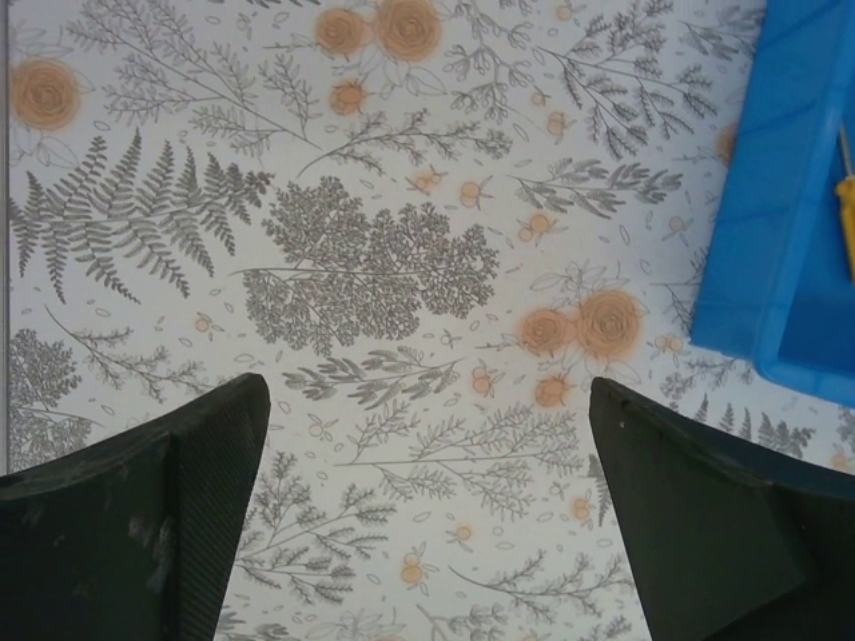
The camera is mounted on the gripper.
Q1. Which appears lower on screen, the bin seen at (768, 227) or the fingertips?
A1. In the image, the fingertips appear lower than the bin seen at (768, 227).

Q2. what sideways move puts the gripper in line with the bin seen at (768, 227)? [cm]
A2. About 18.5 centimetres to the right, I think.

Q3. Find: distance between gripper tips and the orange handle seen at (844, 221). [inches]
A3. Roughly 13.1 inches.

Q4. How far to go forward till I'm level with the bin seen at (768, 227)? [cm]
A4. 14.0 centimetres.

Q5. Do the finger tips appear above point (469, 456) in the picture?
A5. Yes.

